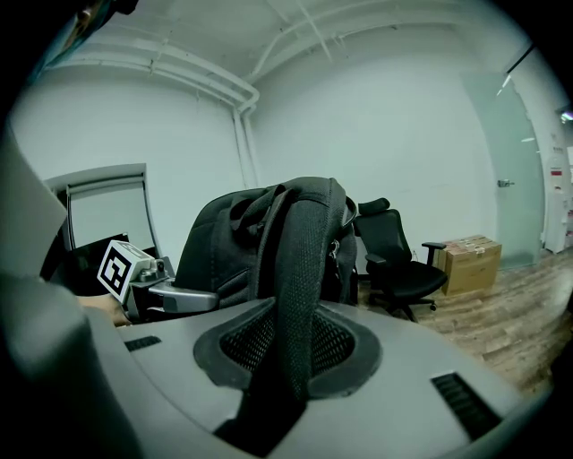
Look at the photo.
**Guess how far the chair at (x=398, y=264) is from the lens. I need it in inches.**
44.2 inches.

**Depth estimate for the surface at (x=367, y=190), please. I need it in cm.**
139.7 centimetres.

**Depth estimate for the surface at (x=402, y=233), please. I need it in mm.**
1182 millimetres.

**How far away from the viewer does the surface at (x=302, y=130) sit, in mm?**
1589 millimetres.

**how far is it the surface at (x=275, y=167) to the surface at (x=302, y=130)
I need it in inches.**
25.0 inches.

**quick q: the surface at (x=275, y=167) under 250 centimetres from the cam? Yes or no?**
Yes.

